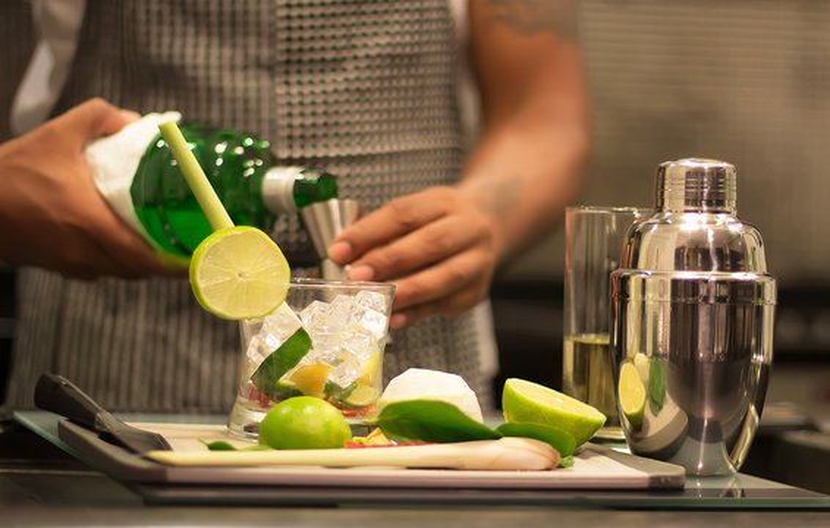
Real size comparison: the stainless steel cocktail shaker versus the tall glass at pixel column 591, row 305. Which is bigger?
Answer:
The stainless steel cocktail shaker.
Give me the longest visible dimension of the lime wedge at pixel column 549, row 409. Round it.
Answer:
0.06 m.
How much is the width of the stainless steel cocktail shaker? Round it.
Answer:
0.09 m.
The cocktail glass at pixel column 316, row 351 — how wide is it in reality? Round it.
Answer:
0.08 m.
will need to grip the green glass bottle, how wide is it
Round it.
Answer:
0.07 m.
